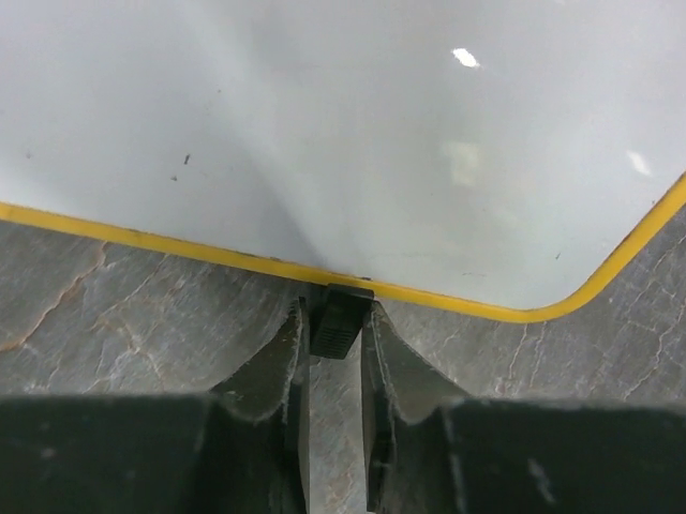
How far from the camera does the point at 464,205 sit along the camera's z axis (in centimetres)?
14.5

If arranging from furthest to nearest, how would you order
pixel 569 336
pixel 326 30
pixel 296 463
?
1. pixel 569 336
2. pixel 326 30
3. pixel 296 463

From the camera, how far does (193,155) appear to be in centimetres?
14.2

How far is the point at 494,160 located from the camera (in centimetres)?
13.4

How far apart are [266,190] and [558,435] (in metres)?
0.125

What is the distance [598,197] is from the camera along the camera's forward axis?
0.448 feet

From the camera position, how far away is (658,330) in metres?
0.182

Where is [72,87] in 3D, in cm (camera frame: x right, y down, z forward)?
(-7.9, -5.0, 13.5)

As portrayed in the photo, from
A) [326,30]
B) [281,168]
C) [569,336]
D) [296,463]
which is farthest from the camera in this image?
[569,336]

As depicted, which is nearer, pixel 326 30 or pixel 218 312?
pixel 326 30

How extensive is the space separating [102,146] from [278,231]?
0.059 m

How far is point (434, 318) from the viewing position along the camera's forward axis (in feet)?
0.551

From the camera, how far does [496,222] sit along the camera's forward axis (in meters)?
0.147

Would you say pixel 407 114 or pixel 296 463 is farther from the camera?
pixel 407 114

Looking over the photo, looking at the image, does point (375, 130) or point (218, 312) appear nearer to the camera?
point (375, 130)

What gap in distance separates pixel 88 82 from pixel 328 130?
71mm

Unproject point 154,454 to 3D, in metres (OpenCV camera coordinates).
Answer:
(-0.013, 0.014, 0.033)

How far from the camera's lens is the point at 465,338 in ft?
0.557

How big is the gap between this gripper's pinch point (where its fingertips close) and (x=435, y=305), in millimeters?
38

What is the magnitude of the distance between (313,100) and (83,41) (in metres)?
0.067

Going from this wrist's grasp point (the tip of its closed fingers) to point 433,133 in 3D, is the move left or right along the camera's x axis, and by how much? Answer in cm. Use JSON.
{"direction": "right", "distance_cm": 2.7}

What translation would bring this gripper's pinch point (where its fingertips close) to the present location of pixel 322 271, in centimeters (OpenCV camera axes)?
(-0.6, -1.2, 0.9)

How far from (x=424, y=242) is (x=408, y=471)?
110 mm

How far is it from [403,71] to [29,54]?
0.107 metres

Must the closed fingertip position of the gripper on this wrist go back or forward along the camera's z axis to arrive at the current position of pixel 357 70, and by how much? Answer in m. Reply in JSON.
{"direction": "back", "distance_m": 0.026}

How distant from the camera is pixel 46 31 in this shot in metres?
0.130

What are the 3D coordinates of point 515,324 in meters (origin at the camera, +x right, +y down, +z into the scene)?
(0.064, 0.025, 0.173)
